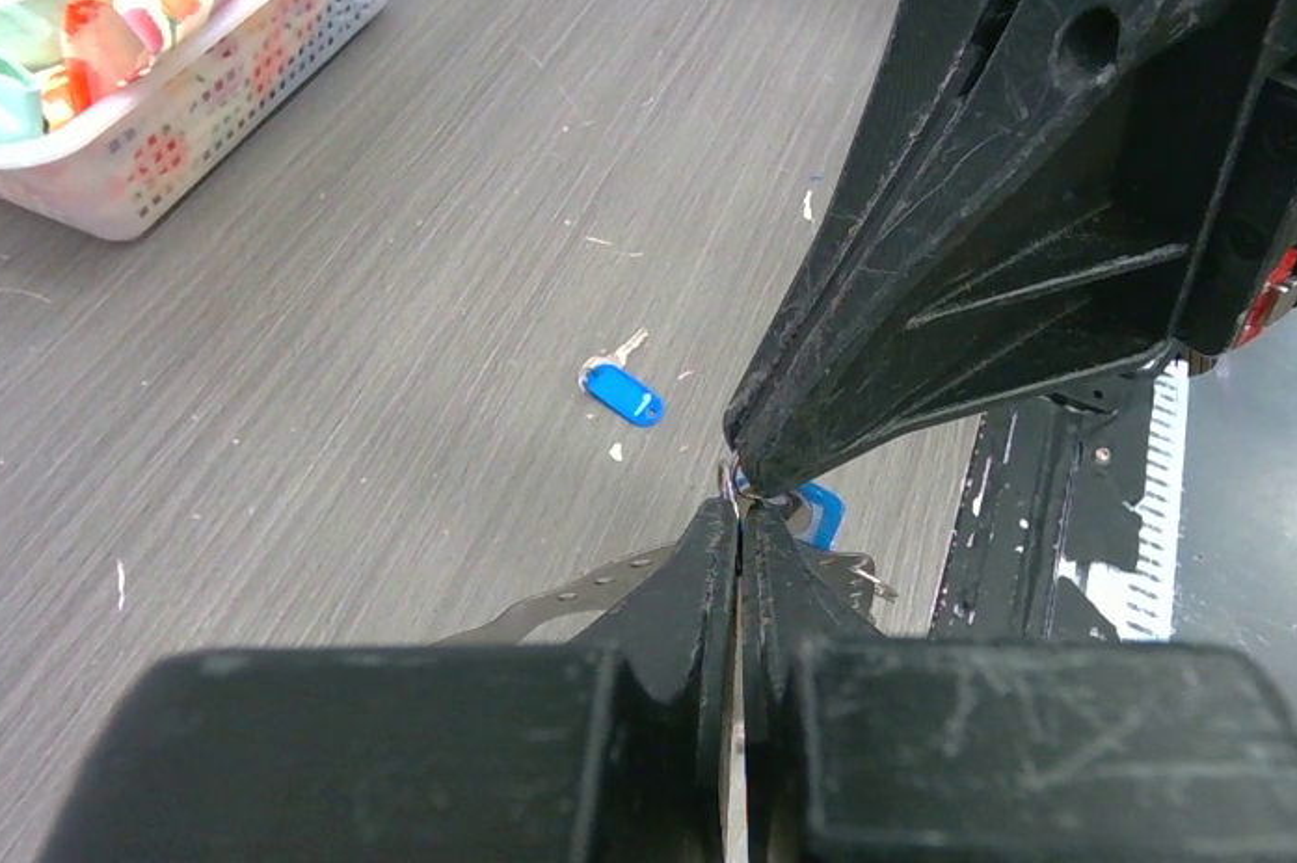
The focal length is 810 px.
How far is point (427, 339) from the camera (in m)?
0.47
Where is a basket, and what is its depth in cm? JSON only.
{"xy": [101, 175], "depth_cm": 40.9}
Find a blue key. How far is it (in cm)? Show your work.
Pixel: (615, 387)
Opposite edges: (590, 370), (659, 418)
Span in the image = √((659 − 590)² + (418 − 370)²) = 84 px
Real span ≈ 4.9 cm
Distance from the camera = focal length × real span / span in the image = 810 × 4.9 / 84 = 47.3 cm
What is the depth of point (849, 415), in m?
0.13
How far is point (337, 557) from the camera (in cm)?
39.8
